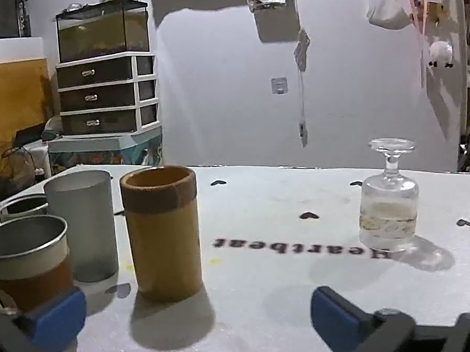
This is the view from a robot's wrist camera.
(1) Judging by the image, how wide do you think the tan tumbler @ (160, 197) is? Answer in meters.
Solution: 0.067
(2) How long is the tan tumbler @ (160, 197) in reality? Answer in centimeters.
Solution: 13.6
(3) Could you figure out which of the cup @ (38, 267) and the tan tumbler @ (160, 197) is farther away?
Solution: tan tumbler
